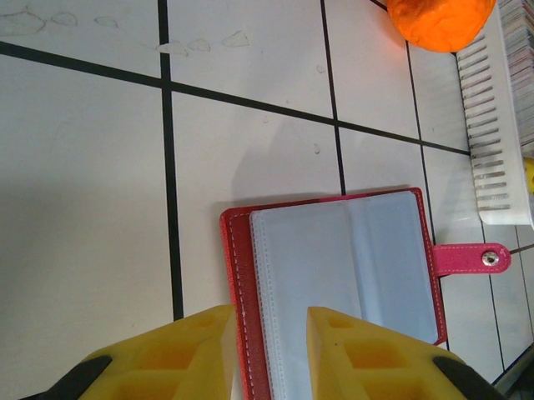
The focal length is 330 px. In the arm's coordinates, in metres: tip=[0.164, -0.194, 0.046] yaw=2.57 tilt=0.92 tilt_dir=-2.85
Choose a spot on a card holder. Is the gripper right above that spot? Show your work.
Card holder: at (334, 274)
Where the gripper would land: (203, 308)
Error right in the picture ≈ 0.064 m
Error up in the picture ≈ 0.011 m
Picture right, in the arm's axes = (cos(yaw), sin(yaw)) = (cos(2.57), sin(2.57)) = (-0.841, 0.541)
Picture up, in the arm's axes = (-sin(yaw), cos(yaw)) = (-0.541, -0.841)
Move = error right * picture right + error up * picture up = 0.064 * (-0.841, 0.541) + 0.011 * (-0.541, -0.841) = (-0.060, 0.025) m
Goal = tip + move = (0.164, -0.194) + (-0.060, 0.025) = (0.104, -0.169) m
Distance to move = sqrt((-0.060)^2 + 0.025^2) = 0.065 m
Lined up (within 0.02 m)? 0.065 >= 0.02, so no
